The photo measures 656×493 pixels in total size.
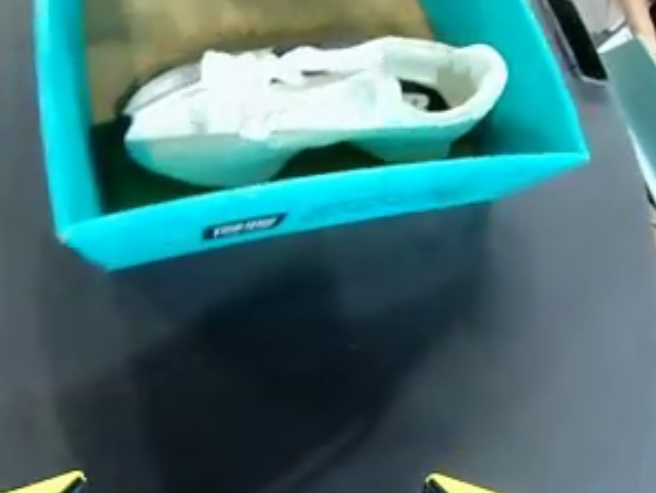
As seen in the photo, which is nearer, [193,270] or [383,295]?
[193,270]

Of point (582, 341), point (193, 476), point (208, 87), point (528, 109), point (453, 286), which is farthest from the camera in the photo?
point (582, 341)

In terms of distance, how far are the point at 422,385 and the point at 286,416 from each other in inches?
5.07

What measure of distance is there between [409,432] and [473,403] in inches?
2.88

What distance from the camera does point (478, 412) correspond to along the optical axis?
417mm

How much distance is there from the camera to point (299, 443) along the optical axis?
363 millimetres

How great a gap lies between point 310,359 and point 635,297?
44.3 cm

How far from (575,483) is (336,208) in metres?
0.433

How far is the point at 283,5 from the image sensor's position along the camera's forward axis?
16.61 inches

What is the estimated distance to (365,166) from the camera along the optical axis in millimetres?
407

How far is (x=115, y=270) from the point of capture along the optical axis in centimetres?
34.3

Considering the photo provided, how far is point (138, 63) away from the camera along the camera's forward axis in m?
0.370

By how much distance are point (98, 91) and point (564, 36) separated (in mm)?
583

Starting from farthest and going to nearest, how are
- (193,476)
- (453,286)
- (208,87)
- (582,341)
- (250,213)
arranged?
(582,341)
(453,286)
(193,476)
(208,87)
(250,213)

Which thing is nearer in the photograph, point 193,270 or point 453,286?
point 193,270

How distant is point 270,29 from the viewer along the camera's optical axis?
0.413 m

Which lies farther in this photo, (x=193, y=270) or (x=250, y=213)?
(x=193, y=270)

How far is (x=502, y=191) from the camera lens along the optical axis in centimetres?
41.1

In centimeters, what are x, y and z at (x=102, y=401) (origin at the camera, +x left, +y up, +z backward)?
(17.8, -12.0, -32.2)

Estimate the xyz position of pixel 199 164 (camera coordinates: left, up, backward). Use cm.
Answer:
(9.1, 6.1, -32.7)

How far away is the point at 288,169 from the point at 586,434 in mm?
446

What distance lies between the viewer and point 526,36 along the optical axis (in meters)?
0.348

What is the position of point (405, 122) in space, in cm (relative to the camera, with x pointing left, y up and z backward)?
(-5.7, 8.9, -32.4)
